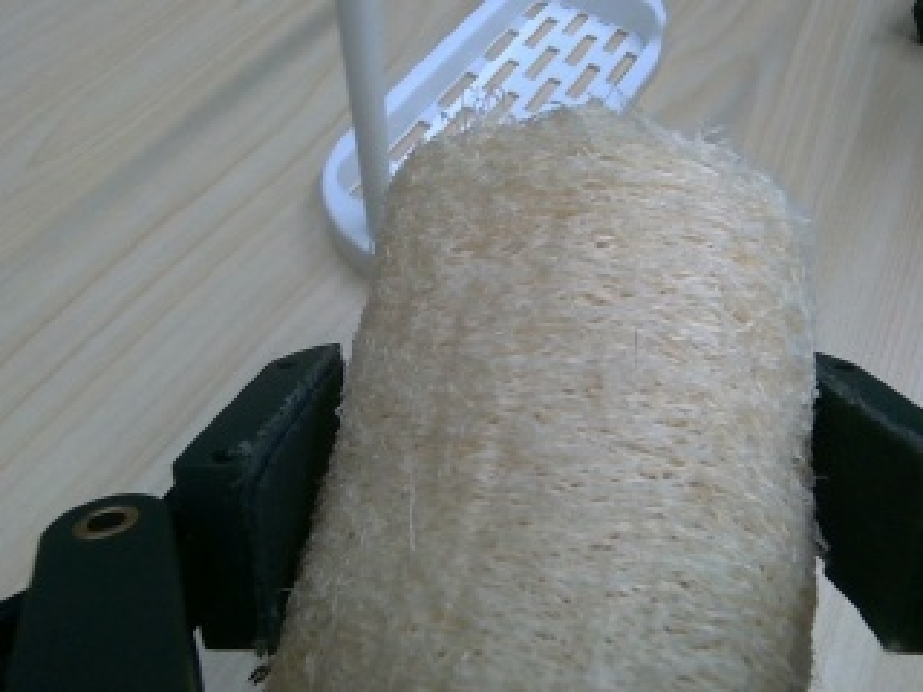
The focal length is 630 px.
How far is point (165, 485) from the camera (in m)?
0.159
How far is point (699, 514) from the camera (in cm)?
6.1
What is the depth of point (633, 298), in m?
0.067
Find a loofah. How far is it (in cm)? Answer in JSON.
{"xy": [561, 546], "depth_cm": 5.8}
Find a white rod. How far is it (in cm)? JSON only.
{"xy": [370, 90], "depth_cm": 13.4}
